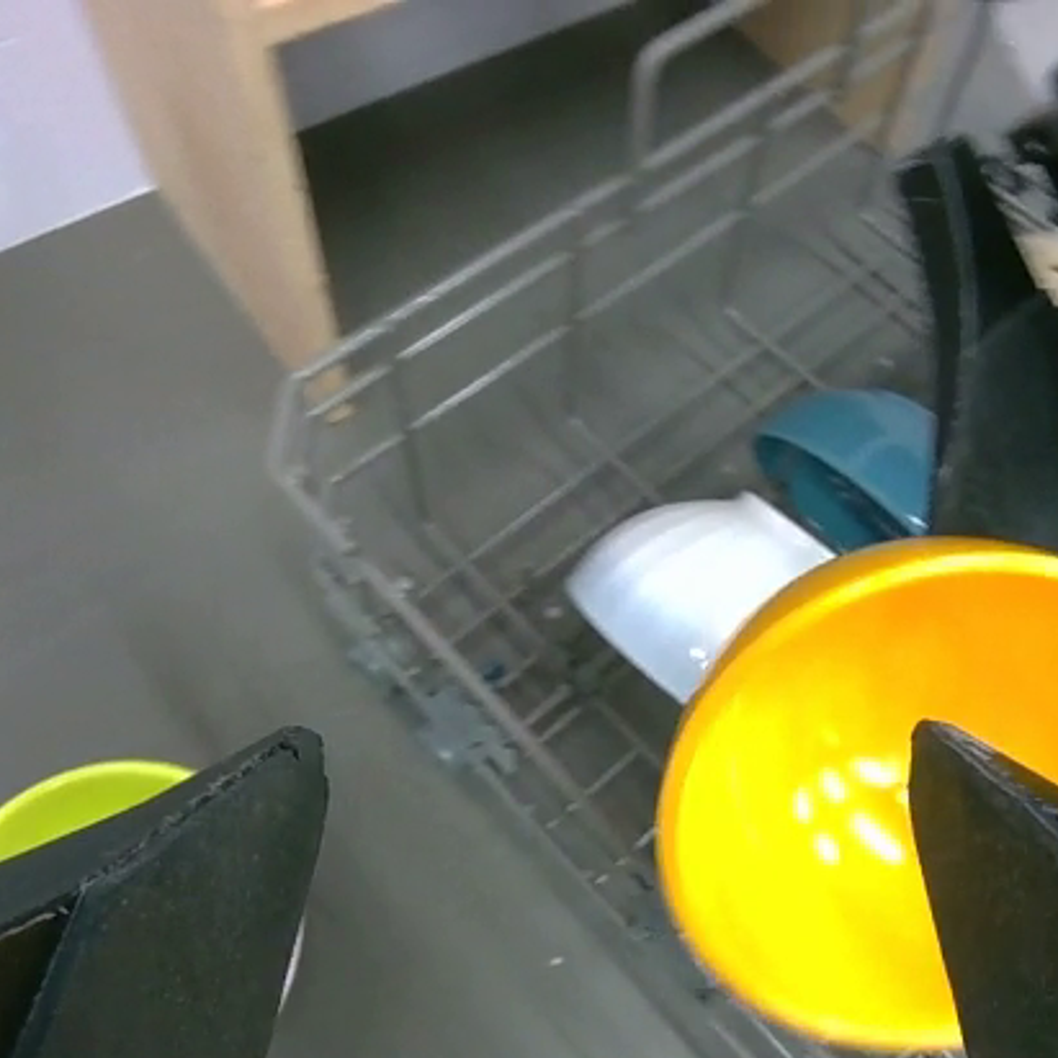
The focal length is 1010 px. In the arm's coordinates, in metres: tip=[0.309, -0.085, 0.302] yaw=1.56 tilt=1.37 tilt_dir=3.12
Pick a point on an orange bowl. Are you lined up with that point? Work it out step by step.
Orange bowl: pixel (799, 863)
Going straight down, the gripper lands at: (581, 1005)
Gap right in the image ≈ 0.045 m
Gap up in the image ≈ 0.005 m
Image right, in the arm's axes = (cos(yaw), sin(yaw)) = (cos(1.56), sin(1.56)) = (0.011, 1.000)
Image up, in the arm's axes = (-sin(yaw), cos(yaw)) = (-1.000, 0.011)
Move = gap right × image right + gap up × image up = 0.045 × (0.011, 1.000) + 0.005 × (-1.000, 0.011) = (-0.005, 0.045) m
Target = tip + move = (0.309, -0.085) + (-0.005, 0.045) = (0.304, -0.040) m
Distance to move = √((-0.005)² + 0.045²) = 0.045 m
Lined up (within 0.02 m)? 0.045 ≥ 0.02, so no
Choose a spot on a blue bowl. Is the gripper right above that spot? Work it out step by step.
Blue bowl: pixel (850, 459)
Going straight down, the gripper lands at: (581, 1005)
Gap right in the image ≈ 0.090 m
Gap up in the image ≈ 0.166 m
Image right, in the arm's axes = (cos(yaw), sin(yaw)) = (cos(1.56), sin(1.56)) = (0.011, 1.000)
Image up, in the arm's axes = (-sin(yaw), cos(yaw)) = (-1.000, 0.011)
Move = gap right × image right + gap up × image up = 0.090 × (0.011, 1.000) + 0.166 × (-1.000, 0.011) = (-0.165, 0.092) m
Target = tip + move = (0.309, -0.085) + (-0.165, 0.092) = (0.144, 0.007) m
Distance to move = √((-0.165)² + 0.092²) = 0.189 m
Lined up (within 0.02 m)? 0.189 ≥ 0.02, so no
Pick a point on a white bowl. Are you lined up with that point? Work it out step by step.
White bowl: pixel (693, 585)
Going straight down, the gripper lands at: (581, 1005)
Gap right in the image ≈ 0.032 m
Gap up in the image ≈ 0.110 m
Image right, in the arm's axes = (cos(yaw), sin(yaw)) = (cos(1.56), sin(1.56)) = (0.011, 1.000)
Image up, in the arm's axes = (-sin(yaw), cos(yaw)) = (-1.000, 0.011)
Move = gap right × image right + gap up × image up = 0.032 × (0.011, 1.000) + 0.110 × (-1.000, 0.011) = (-0.110, 0.033) m
Target = tip + move = (0.309, -0.085) + (-0.110, 0.033) = (0.199, -0.052) m
Distance to move = √((-0.110)² + 0.033²) = 0.115 m
Lined up (within 0.02 m)? 0.115 ≥ 0.02, so no
